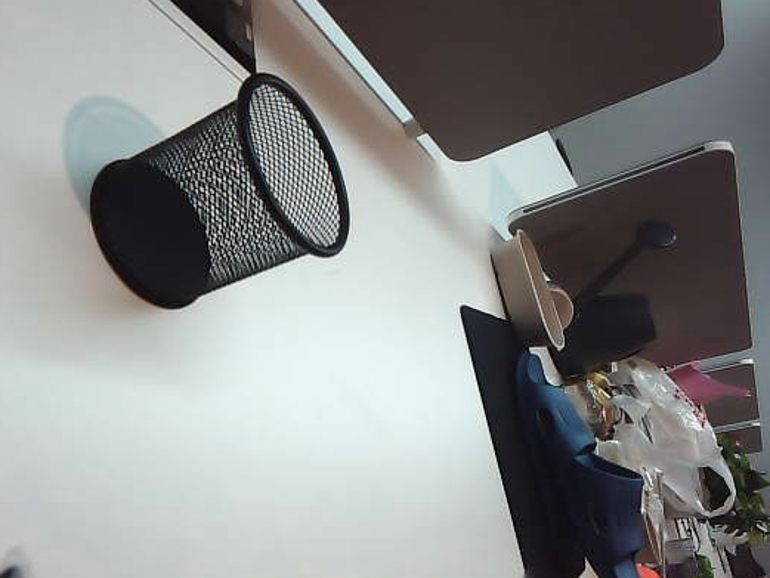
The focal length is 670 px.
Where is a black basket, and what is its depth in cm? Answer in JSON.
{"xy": [238, 195], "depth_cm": 29.5}
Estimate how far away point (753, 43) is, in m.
3.66
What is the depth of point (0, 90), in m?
0.30
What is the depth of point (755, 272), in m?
3.64
